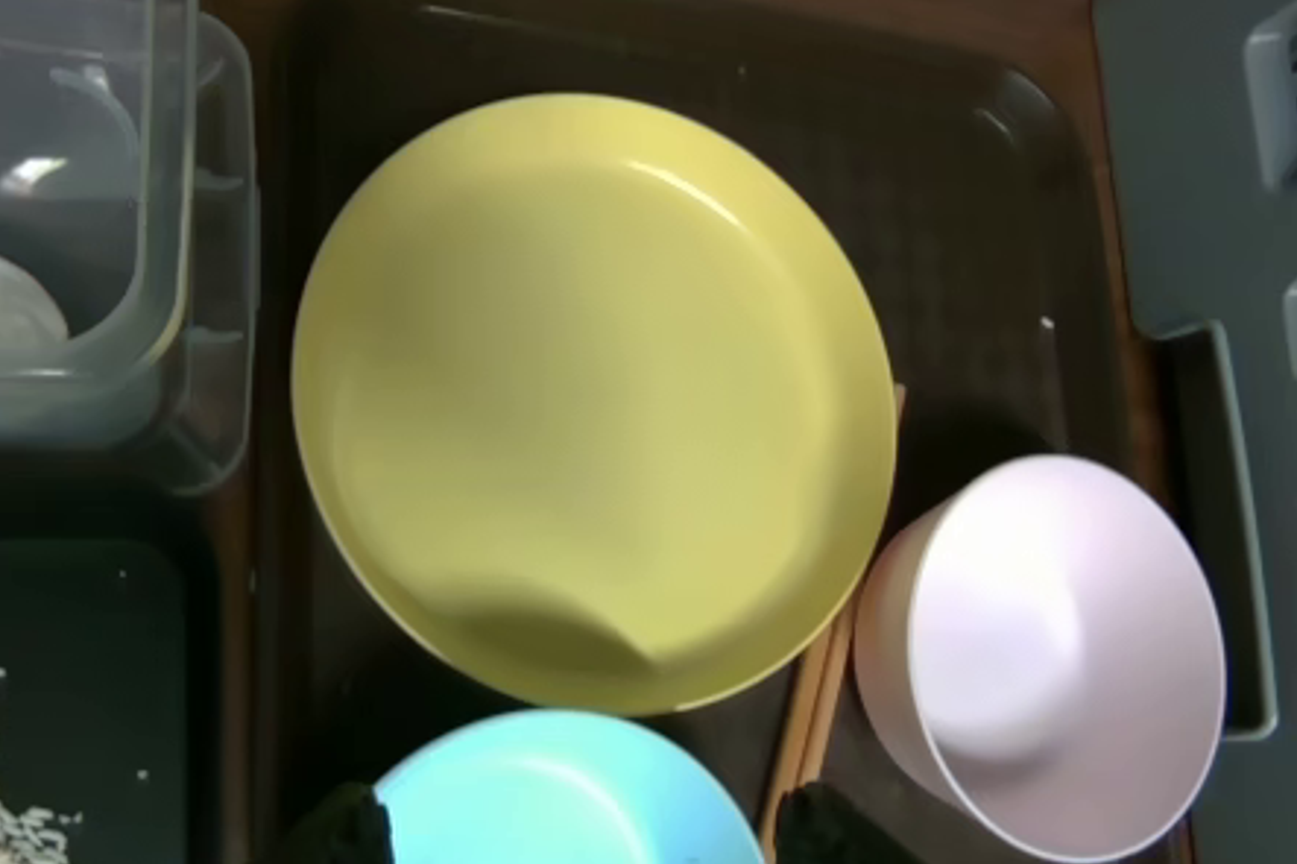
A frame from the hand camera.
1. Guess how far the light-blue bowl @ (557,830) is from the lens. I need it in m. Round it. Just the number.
0.27
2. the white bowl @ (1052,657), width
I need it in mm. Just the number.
118
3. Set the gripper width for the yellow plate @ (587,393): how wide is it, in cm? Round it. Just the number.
18
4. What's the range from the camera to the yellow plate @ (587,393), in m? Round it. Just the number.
0.29
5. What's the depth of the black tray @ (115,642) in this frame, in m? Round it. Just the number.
0.24
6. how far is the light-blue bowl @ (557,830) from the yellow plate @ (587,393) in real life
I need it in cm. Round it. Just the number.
13
